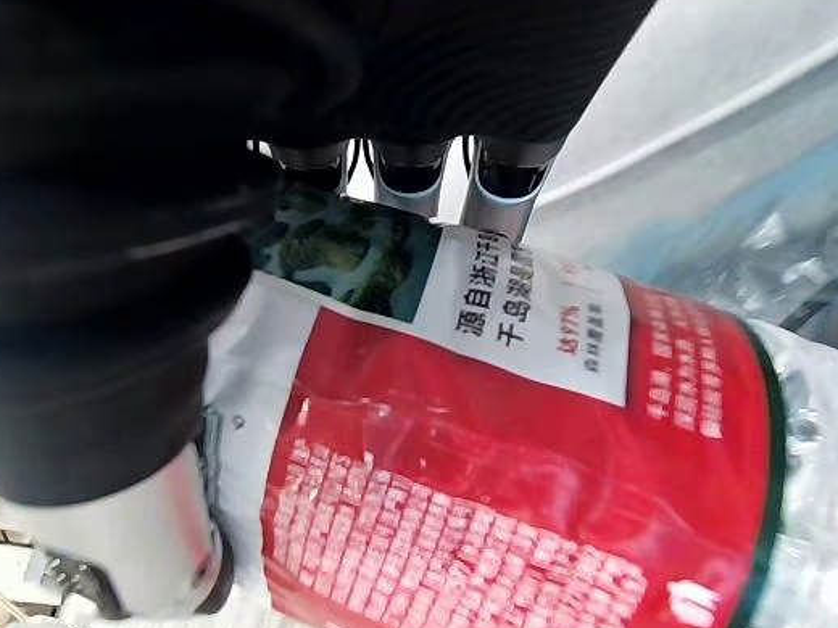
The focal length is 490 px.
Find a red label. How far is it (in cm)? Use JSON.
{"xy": [472, 517], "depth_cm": 8.4}
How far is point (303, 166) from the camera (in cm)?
11.2
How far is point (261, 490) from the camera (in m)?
0.09
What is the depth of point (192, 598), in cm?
9.0
